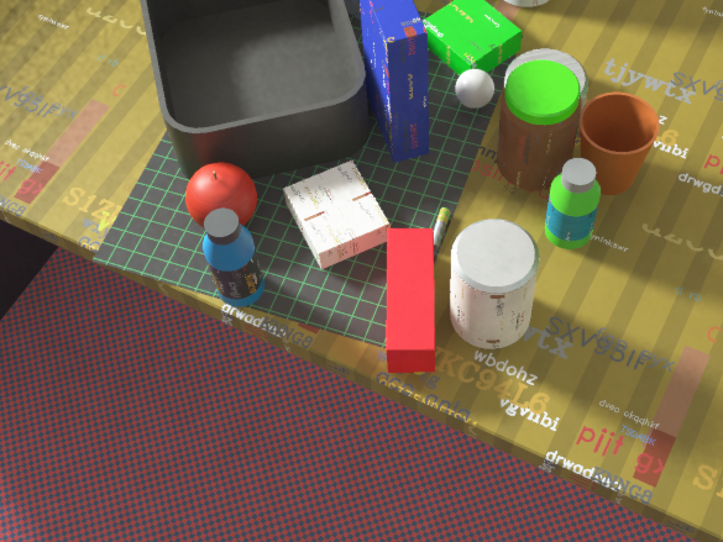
Along the camera's viewing axis, the block at (410, 301) is 0.975 meters out.
Relative to the camera, the jar at (538, 124) sits at a depth of 0.995 meters.
The additional distance from the camera to the spot at pixel (121, 341), beyond the cup at (617, 133), is 0.998 meters.
The photo places the bin at (256, 72) at a depth of 1.181 meters.
